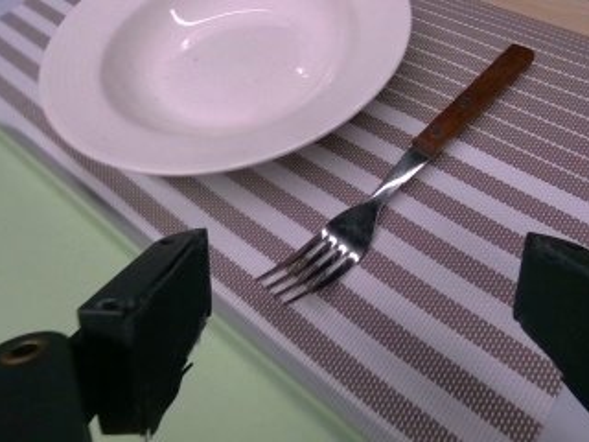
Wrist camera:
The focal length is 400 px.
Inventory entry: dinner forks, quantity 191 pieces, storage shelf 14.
Who's farther from the camera here, point 81,150 or point 227,35?

point 227,35

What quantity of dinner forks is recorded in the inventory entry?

191 pieces

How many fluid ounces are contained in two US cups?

Two US cups contain 16 US fluid ounces.

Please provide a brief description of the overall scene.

A pale, round dish and a metal fork with a brown handle rest on a striped placemat. A light green surface lies at the lower left, and black gripper parts are visible at the left and right edges.

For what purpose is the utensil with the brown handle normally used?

Picking up and eating food

How much distance separates the camera from point 153,255?

about 83 mm

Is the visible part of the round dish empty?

Yes, the visible part of the dish is empty.

